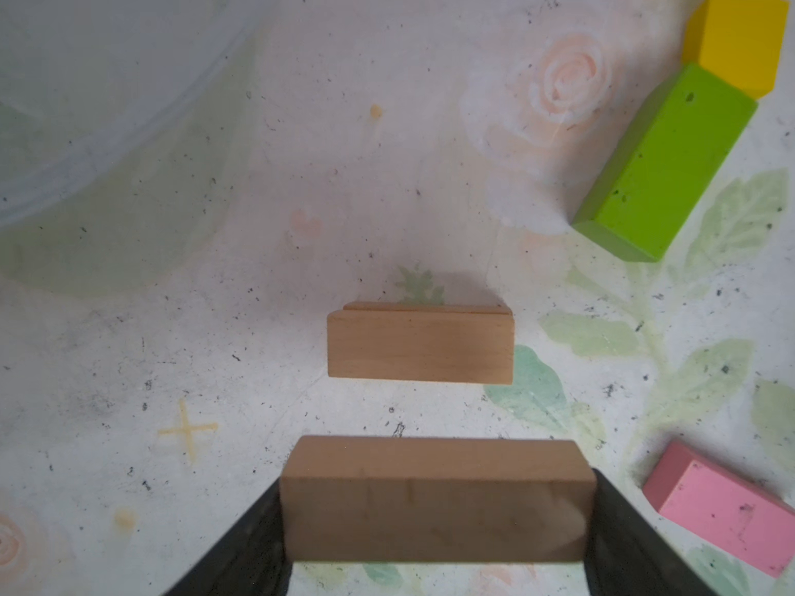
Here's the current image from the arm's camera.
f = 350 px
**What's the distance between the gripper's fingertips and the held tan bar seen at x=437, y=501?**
approx. 14 mm

